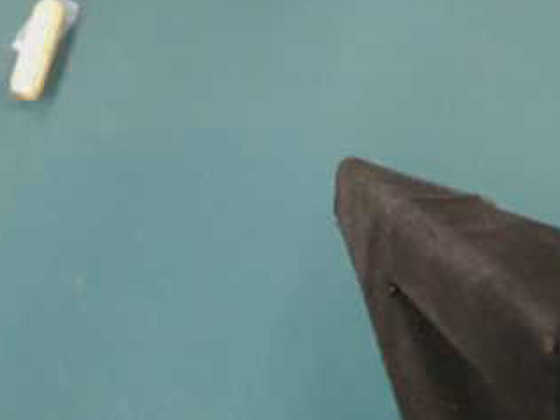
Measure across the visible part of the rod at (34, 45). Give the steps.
Actual size ≈ 1.3 cm
Edges: (15, 37), (60, 56)
Size in the image = √((60 − 15)² + (56 − 37)²) = 49 px
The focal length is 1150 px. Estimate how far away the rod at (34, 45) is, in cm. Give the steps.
Distance from the camera = focal length × actual size / size in the image = 1150 × 1.3 / 49 = 30.5 cm
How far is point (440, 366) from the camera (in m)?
0.126
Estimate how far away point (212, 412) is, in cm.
28.1
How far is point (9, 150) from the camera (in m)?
0.287
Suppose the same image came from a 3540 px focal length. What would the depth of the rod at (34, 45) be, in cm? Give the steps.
Distance from the camera = focal length × actual size / size in the image = 3540 × 1.3 / 49 = 93.9 cm
